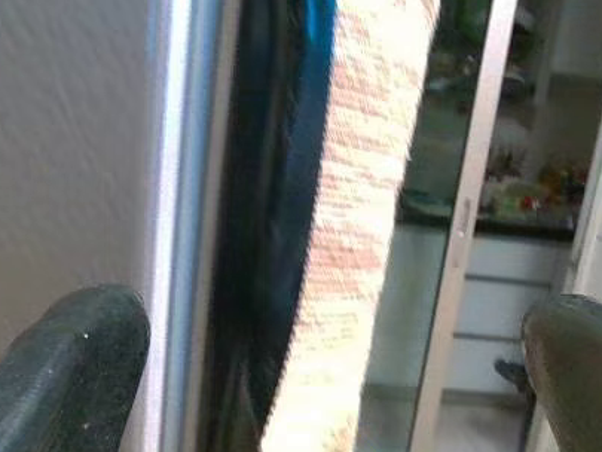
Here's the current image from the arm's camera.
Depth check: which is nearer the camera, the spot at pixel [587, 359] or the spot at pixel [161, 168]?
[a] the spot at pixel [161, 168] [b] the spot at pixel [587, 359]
b

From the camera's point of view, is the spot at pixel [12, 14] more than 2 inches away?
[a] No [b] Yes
b

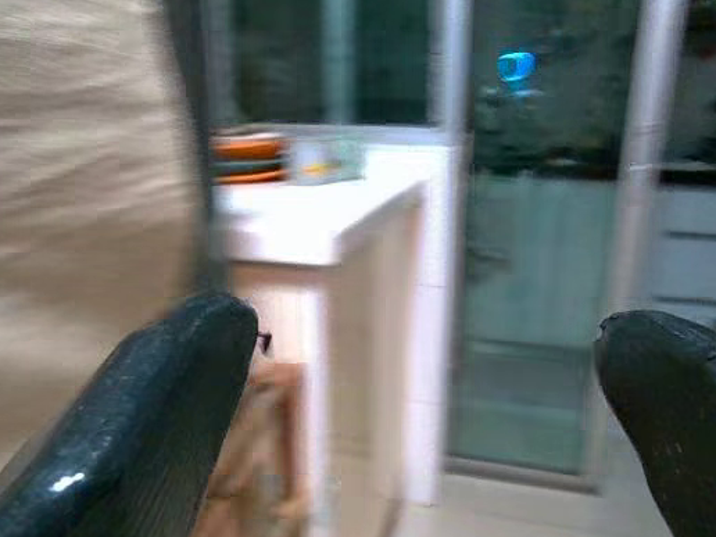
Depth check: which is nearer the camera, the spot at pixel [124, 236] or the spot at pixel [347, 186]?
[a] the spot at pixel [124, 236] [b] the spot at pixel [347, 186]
a

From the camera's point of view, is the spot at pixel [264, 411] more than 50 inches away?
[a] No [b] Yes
a

